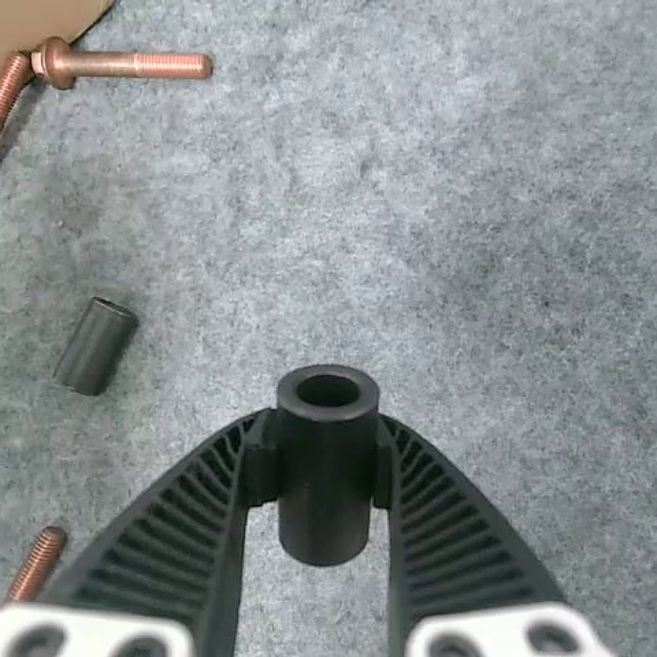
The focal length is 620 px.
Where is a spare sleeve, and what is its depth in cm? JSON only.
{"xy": [95, 346], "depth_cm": 23.4}
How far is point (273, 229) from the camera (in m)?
0.233
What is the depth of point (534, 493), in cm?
19.9
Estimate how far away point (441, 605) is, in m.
0.082
